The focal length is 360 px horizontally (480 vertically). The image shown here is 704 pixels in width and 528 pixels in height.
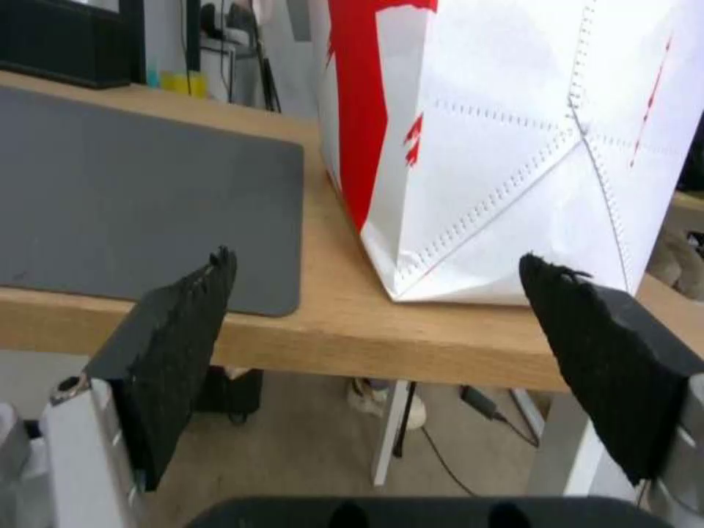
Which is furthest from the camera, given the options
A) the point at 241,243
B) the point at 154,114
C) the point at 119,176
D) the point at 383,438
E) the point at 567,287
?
the point at 383,438

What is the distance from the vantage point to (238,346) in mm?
192

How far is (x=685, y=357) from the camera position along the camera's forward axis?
0.08m

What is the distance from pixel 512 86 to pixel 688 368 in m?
0.16

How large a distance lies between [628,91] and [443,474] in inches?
43.90

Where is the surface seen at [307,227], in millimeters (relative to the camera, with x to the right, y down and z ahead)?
(-39, -22, 305)

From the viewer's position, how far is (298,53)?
249.9 centimetres

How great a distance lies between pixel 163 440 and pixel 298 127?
618mm

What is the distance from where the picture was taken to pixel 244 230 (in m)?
0.27

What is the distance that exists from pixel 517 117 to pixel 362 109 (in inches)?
3.73

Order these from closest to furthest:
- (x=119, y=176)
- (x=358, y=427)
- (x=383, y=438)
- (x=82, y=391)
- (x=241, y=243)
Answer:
1. (x=82, y=391)
2. (x=241, y=243)
3. (x=119, y=176)
4. (x=383, y=438)
5. (x=358, y=427)

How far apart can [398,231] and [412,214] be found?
0.45 inches

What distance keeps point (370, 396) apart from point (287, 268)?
108.1 cm

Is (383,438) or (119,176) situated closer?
(119,176)

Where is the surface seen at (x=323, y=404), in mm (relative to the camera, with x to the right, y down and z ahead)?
(-106, 375, 1255)

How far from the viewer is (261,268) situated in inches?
9.21

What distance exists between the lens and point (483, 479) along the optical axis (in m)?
1.17

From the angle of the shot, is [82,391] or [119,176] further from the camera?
[119,176]

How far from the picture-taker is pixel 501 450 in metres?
1.28

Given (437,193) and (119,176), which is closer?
(437,193)

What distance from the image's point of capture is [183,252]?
0.23m

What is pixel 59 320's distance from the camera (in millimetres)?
182

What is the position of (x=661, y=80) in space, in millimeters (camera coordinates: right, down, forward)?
(188, -83, 215)
